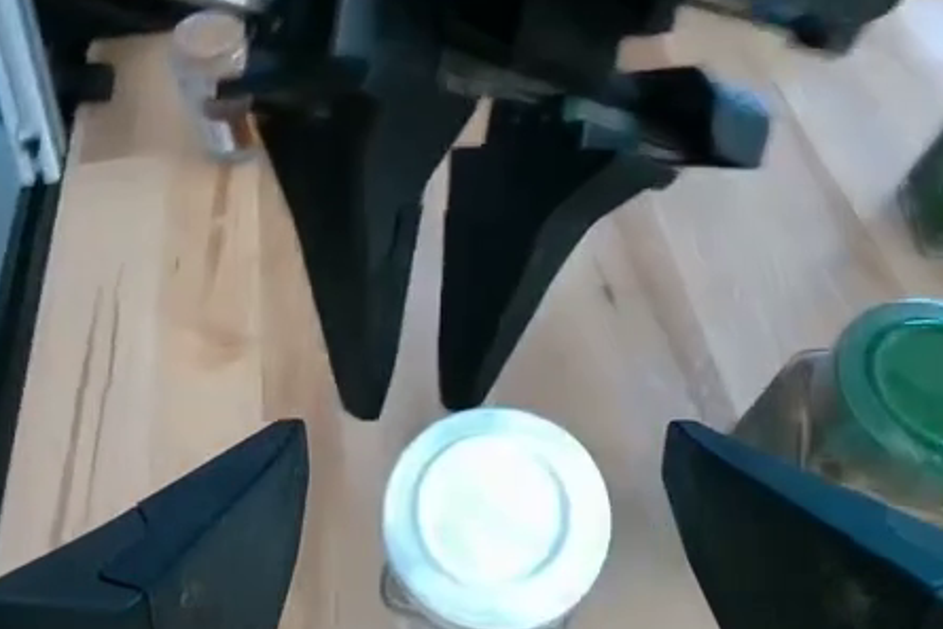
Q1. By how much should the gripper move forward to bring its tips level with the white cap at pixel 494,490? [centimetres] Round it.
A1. I'd say 2 centimetres.

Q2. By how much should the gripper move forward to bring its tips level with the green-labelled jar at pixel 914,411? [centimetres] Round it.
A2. I'd say 3 centimetres.

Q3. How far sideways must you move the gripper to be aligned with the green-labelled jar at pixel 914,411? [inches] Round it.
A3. Just about 4 inches right.

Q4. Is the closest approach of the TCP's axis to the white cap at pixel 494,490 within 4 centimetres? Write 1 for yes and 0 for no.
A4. 1

